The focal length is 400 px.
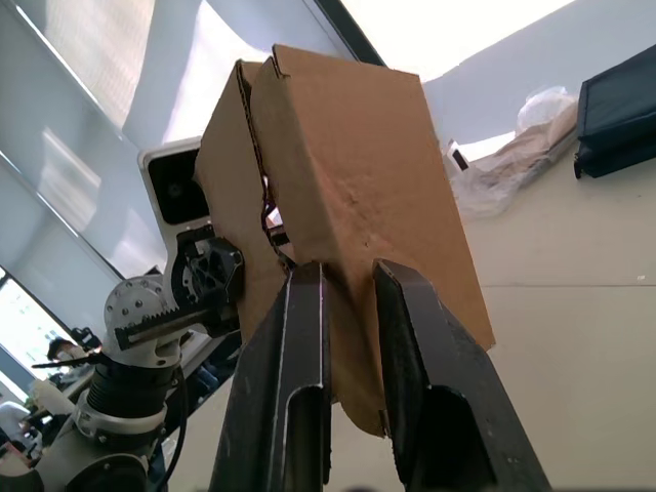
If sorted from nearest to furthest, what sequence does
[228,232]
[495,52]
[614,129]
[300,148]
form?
[300,148] → [228,232] → [614,129] → [495,52]

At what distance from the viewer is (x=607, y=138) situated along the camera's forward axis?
1.453ft

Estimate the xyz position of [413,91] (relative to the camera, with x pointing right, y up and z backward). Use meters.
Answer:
(0.027, 0.046, -0.124)

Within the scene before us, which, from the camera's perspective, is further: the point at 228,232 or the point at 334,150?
the point at 228,232

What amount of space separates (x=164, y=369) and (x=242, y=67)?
0.861 ft

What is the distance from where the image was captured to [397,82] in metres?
0.12

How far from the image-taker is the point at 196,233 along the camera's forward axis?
237 mm

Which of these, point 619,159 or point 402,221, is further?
point 619,159

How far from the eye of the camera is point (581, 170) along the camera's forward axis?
1.620 feet

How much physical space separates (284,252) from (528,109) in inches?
27.20

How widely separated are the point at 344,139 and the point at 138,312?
247 millimetres

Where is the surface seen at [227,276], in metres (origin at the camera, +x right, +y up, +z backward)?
(-0.045, -0.016, -0.181)

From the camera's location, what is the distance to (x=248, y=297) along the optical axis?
0.17 m

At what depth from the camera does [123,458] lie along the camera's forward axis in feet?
0.96

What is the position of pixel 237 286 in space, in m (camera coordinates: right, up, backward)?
(-0.039, -0.020, -0.178)

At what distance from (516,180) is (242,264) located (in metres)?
0.50

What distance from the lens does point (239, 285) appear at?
0.581ft

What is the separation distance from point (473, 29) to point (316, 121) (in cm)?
85.0

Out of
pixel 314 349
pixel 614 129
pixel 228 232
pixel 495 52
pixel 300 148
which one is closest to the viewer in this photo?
pixel 314 349

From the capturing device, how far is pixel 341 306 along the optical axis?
0.332 feet

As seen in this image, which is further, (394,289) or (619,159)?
(619,159)

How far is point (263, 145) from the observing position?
116 mm

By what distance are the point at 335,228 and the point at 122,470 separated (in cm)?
29.5
